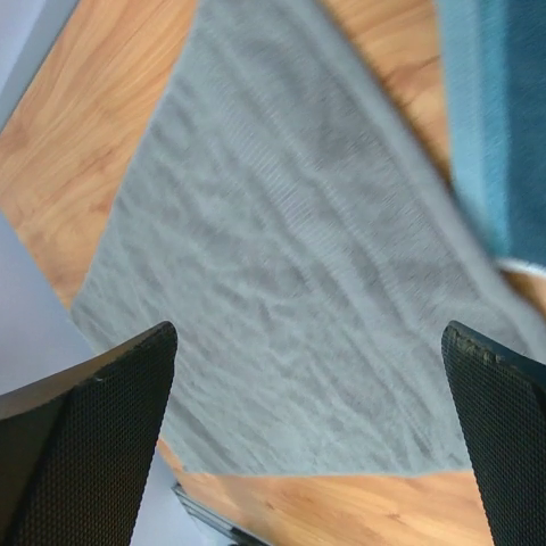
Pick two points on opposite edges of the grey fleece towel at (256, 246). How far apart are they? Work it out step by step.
True size ≈ 35.3 cm
Endpoints: (158, 105), (415, 473)
Size in pixels = sqrt((415 - 158)^2 + (473 - 105)^2) = 449 px
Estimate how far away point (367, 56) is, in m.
0.211
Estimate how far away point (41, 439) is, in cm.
7.5
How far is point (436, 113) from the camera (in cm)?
20.4
